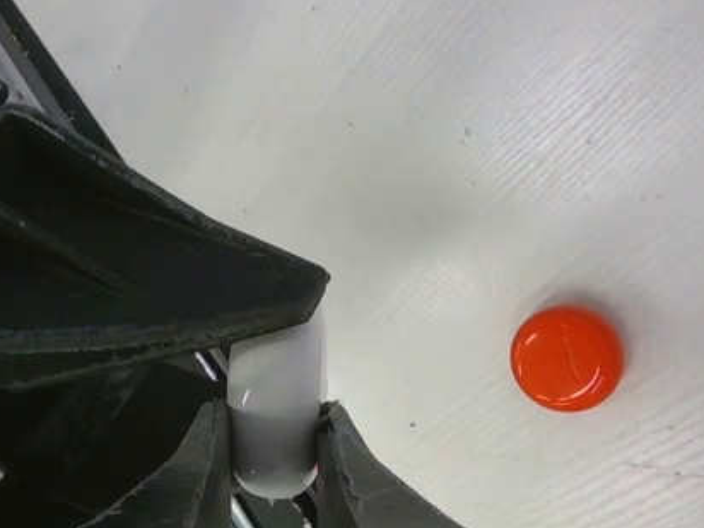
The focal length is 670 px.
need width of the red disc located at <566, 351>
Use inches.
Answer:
1.9 in
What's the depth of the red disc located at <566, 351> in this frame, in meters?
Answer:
0.297 m
